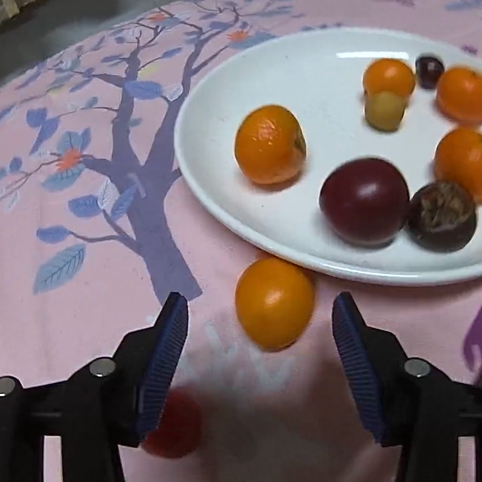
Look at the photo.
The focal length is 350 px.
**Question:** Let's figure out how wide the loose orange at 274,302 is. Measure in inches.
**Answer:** Looks like 1.3 inches.

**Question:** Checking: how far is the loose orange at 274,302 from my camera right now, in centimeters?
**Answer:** That's 13.1 centimeters.

